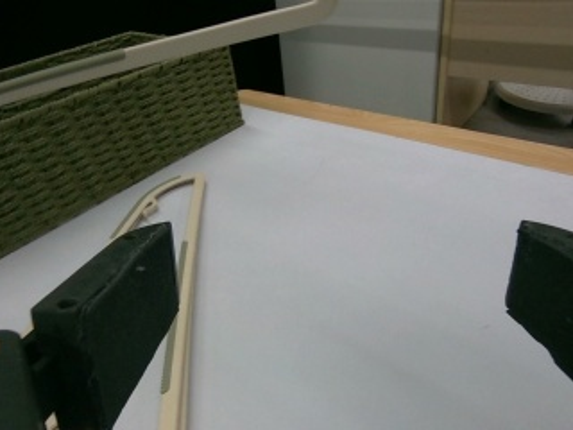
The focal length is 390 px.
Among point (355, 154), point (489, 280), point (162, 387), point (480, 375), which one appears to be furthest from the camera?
point (355, 154)

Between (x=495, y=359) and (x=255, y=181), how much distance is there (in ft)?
0.992

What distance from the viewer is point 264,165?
0.478 meters

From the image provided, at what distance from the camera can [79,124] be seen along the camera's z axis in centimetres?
42.1

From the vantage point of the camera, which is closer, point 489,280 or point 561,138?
point 489,280

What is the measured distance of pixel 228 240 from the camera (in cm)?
37.3

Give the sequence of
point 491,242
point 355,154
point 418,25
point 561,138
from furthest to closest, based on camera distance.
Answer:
point 561,138
point 418,25
point 355,154
point 491,242

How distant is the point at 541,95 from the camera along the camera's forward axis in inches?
62.97

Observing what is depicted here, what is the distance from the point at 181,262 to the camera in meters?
0.350

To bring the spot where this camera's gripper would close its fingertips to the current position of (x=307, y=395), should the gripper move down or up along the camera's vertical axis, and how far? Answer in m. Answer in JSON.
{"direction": "down", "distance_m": 0.105}

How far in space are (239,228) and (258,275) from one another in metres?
0.071

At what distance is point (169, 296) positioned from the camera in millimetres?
93

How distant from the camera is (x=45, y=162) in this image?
0.409m

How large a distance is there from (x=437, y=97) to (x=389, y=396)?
4.774 ft

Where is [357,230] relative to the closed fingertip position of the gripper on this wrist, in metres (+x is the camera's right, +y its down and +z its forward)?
(0.051, 0.008, 0.244)

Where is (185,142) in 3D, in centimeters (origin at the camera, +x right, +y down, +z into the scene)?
(-13.3, -9.6, 52.2)

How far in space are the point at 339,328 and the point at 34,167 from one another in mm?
343

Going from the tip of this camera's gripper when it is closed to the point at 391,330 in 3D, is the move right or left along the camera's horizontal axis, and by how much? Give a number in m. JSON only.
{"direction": "right", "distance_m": 0.058}

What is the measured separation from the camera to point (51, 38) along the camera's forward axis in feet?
3.183

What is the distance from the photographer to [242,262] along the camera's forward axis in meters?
0.346

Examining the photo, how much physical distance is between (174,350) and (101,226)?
211mm

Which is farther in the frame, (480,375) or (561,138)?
(561,138)

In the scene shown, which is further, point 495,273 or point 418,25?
point 418,25

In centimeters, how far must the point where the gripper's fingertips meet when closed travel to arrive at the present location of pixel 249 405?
17.4

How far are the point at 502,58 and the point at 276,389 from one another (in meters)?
1.420

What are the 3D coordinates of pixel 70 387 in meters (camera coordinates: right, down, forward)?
(-0.035, 0.028, 0.065)

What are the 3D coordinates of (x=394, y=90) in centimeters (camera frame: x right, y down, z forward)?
(43.4, -49.7, 152.9)
